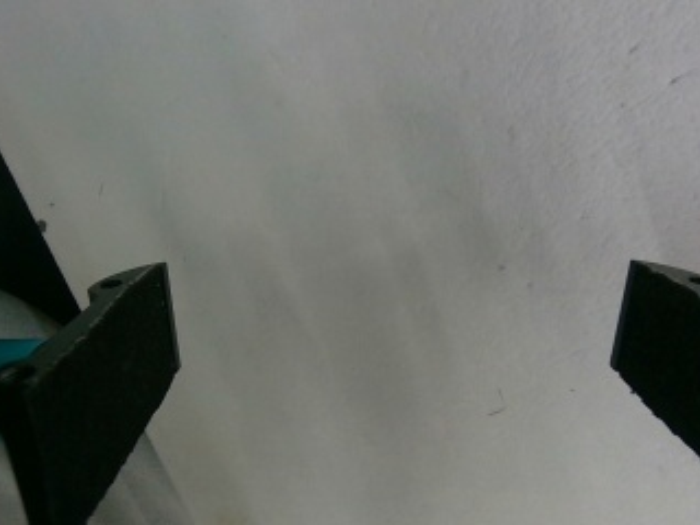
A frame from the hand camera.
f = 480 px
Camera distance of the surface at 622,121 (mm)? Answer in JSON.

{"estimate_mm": 125}

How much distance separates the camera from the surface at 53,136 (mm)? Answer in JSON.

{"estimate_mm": 120}

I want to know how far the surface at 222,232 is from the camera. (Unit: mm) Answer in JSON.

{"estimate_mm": 126}

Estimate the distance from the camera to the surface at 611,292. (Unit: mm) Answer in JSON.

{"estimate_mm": 133}

